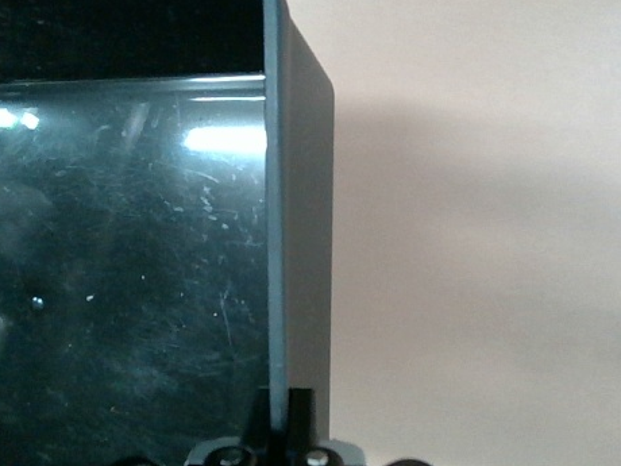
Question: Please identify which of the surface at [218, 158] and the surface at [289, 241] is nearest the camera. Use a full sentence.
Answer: Looking at the surface at [218, 158] and the surface at [289, 241], the camera sits closer to the surface at [289, 241].

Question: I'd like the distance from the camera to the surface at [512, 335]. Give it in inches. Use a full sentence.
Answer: By my estimate, the surface at [512, 335] is 15.2in from the camera.

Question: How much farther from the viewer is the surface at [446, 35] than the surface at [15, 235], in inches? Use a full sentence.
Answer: The offset in depth of the surface at [446, 35] relative to the surface at [15, 235] is 2.8in.

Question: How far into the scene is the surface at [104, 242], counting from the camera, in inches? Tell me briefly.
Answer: The camera is separated from the surface at [104, 242] by 9.9in.

